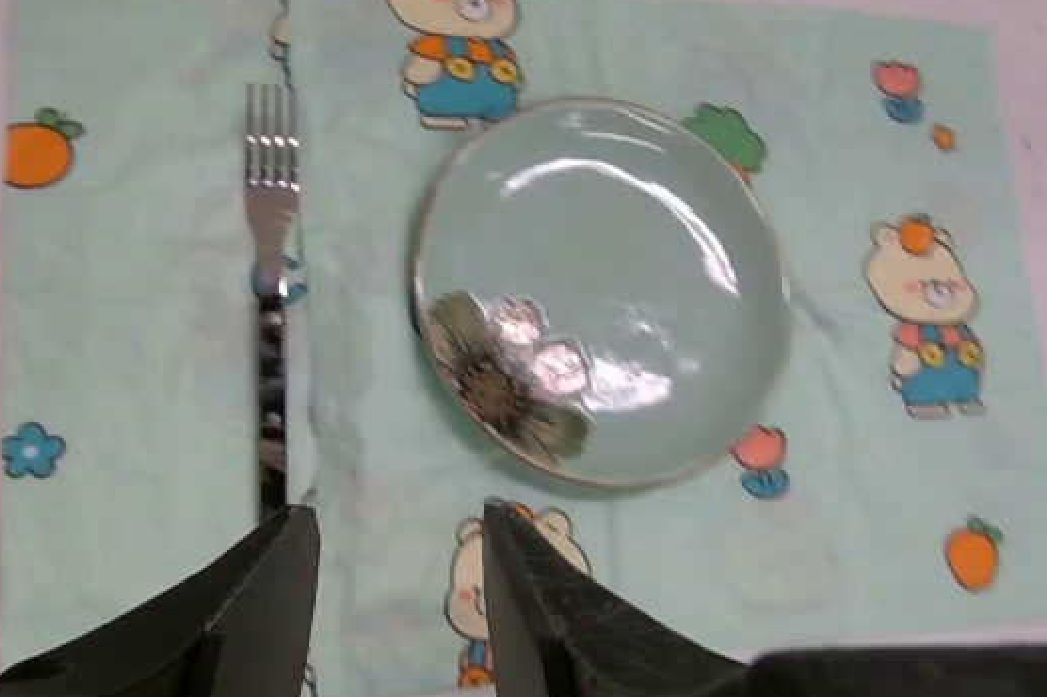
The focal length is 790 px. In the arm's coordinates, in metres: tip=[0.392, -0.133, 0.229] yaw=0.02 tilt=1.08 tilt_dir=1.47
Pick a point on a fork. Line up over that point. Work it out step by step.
Fork: pixel (270, 282)
Going straight down, the gripper lands at: (312, 550)
Offset right in the picture ≈ -0.023 m
Offset up in the picture ≈ 0.123 m
Picture right, in the arm's axes = (cos(yaw), sin(yaw)) = (cos(0.02), sin(0.02)) = (1.000, 0.020)
Picture up, in the arm's axes = (-sin(yaw), cos(yaw)) = (-0.020, 1.000)
Move = offset right × picture right + offset up × picture up = -0.023 × (1.000, 0.020) + 0.123 × (-0.020, 1.000) = (-0.025, 0.123) m
Goal = tip + move = (0.392, -0.133) + (-0.025, 0.123) = (0.367, -0.010) m
Length of the move = √((-0.025)² + 0.123²) = 0.126 m
Lined up to begin with (within 0.02 m)? 0.126 ≥ 0.02, so no
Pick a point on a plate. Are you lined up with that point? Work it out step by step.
Plate: pixel (601, 282)
Going straight down, the gripper lands at: (312, 550)
Offset right in the picture ≈ 0.145 m
Offset up in the picture ≈ 0.136 m
Picture right, in the arm's axes = (cos(yaw), sin(yaw)) = (cos(0.02), sin(0.02)) = (1.000, 0.020)
Picture up, in the arm's axes = (-sin(yaw), cos(yaw)) = (-0.020, 1.000)
Move = offset right × picture right + offset up × picture up = 0.145 × (1.000, 0.020) + 0.136 × (-0.020, 1.000) = (0.142, 0.139) m
Goal = tip + move = (0.392, -0.133) + (0.142, 0.139) = (0.534, 0.006) m
Length of the move = √(0.142² + 0.139²) = 0.199 m
Lined up (within 0.02 m)? 0.199 ≥ 0.02, so no
